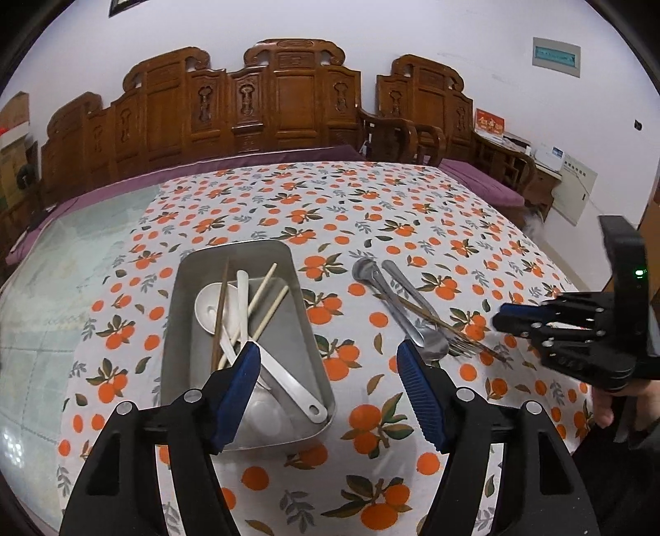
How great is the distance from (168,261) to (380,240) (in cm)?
32.4

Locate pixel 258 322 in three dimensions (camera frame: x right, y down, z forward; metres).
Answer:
(-0.074, 0.044, 0.253)

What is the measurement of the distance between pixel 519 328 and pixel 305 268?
255mm

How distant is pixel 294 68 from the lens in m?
0.954

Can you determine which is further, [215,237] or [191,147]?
[191,147]

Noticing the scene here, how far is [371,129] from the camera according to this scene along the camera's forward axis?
1043 mm

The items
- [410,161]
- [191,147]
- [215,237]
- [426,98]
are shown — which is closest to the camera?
[215,237]

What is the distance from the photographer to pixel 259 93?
3.247 ft

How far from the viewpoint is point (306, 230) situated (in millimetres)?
393

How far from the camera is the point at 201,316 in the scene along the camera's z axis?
0.749 ft

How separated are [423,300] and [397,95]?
1.402 meters

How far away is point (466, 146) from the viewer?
1334mm

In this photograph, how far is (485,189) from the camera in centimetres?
93.0

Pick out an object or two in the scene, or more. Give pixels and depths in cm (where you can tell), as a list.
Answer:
- white wall [474,37]
- worktop [371,198]: 49.8 cm

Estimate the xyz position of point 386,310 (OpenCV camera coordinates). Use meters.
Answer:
(0.064, 0.034, 0.281)

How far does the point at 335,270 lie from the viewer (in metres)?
0.326

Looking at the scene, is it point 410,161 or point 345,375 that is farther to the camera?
point 410,161

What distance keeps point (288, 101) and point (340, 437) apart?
1370 millimetres
